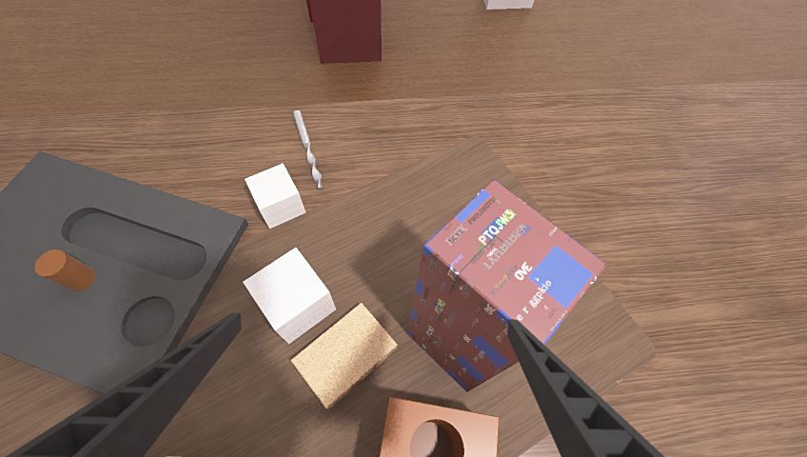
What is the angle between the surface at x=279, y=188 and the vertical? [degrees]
~90°
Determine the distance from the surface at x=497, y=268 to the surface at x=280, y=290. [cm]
~17.1 cm
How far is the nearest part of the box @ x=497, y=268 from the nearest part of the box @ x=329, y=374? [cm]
~1.3 cm
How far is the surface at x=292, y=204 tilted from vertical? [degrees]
~0°
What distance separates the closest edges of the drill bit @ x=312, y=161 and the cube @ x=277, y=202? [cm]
~1.9 cm
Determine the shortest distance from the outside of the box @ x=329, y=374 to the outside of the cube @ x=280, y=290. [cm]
~1.2 cm
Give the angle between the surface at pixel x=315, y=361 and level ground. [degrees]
~0°
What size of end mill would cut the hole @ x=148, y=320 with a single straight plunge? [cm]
~3.8 cm
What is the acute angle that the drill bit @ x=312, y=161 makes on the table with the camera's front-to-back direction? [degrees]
~24°
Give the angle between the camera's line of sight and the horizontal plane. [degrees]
~63°
